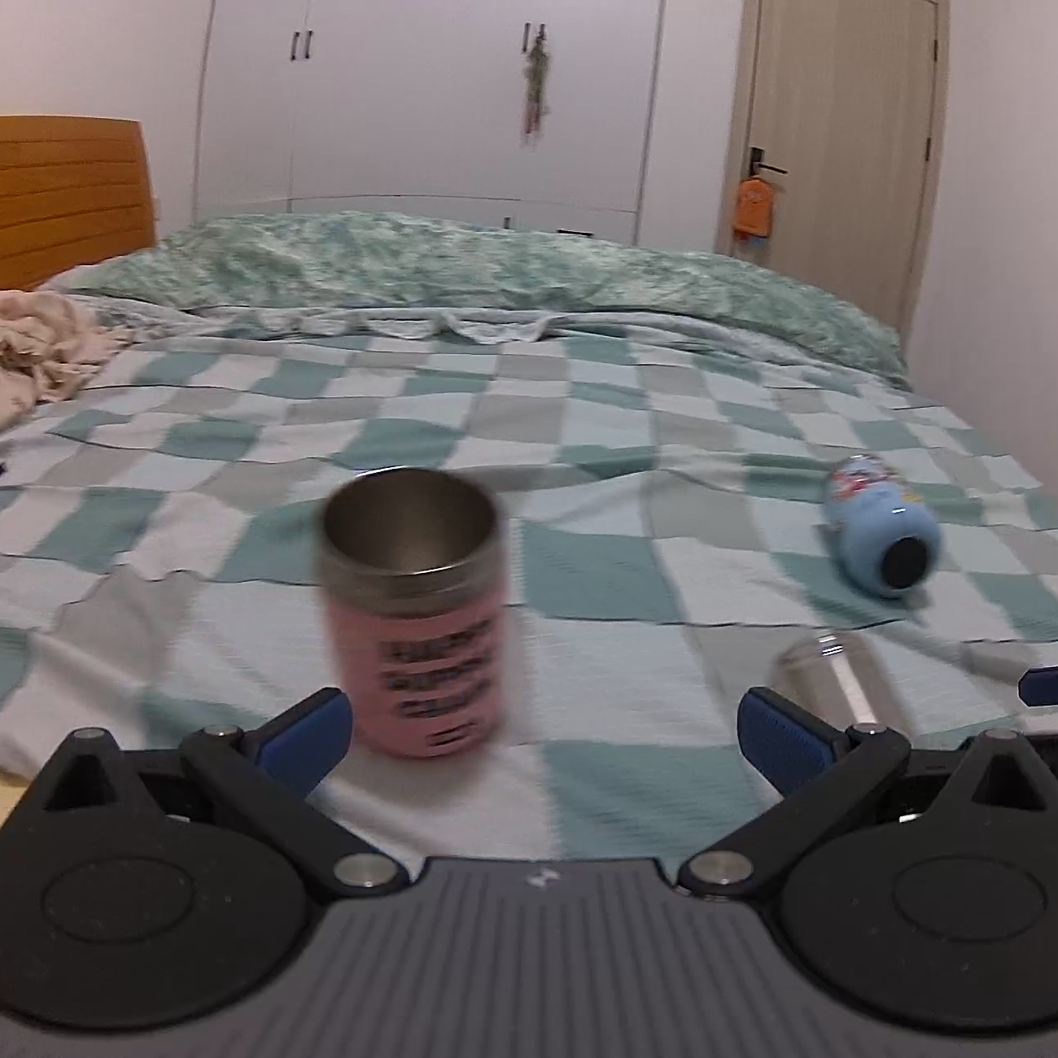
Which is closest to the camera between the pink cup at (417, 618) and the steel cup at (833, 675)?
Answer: pink cup
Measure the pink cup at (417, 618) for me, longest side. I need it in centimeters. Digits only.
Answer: 13.0
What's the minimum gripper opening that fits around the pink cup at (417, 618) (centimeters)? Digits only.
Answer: 7.1
